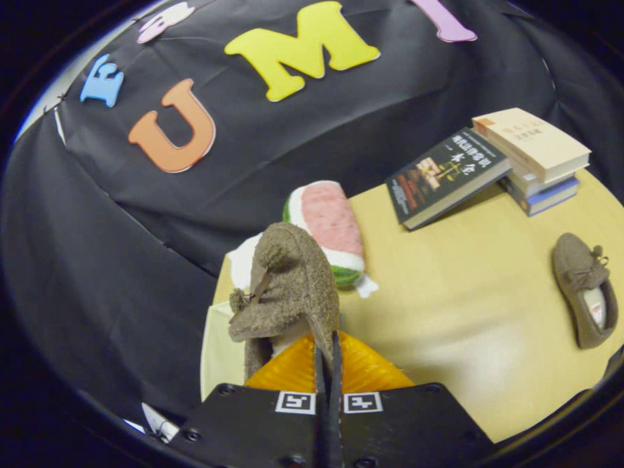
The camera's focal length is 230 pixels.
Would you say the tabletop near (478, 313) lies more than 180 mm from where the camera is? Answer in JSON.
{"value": true}
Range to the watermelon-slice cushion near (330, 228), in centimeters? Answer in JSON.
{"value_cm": 41.9}
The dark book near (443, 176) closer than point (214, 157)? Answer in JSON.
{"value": true}
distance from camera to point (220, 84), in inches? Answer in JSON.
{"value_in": 19.0}
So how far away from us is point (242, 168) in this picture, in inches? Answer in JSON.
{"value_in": 26.7}
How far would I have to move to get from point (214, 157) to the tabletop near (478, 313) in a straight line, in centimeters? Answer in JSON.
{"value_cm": 80.7}
